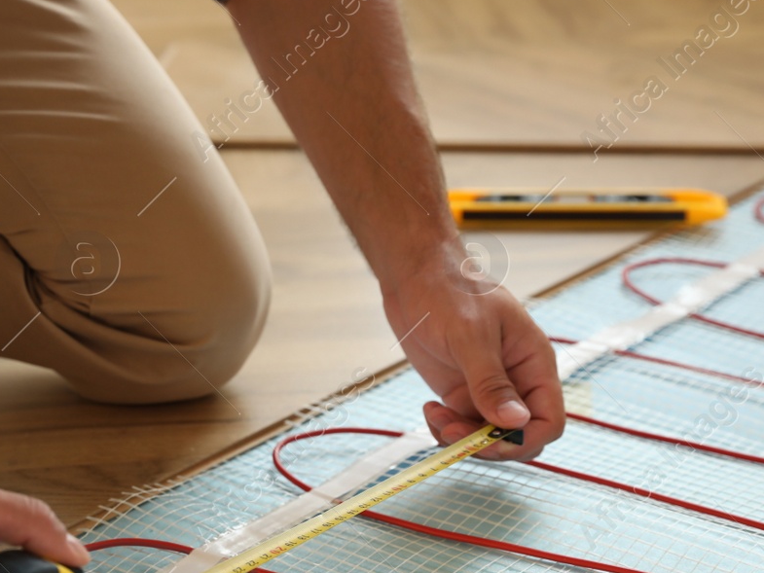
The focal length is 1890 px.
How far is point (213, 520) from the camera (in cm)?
117.5
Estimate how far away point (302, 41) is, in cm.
115.8
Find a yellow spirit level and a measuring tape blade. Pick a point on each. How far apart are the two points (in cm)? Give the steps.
Yellow spirit level: at (585, 206), depth ≈ 162.4 cm
Measuring tape blade: at (292, 538), depth ≈ 106.7 cm
Difference in the image plane ≈ 36.4 cm
Depth difference = 162.4 - 106.7 = 55.7 cm
Total distance = √(difference in the image plane² + depth difference²) = √(36.4² + 55.7²) = 66.5 cm
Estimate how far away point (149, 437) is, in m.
1.293
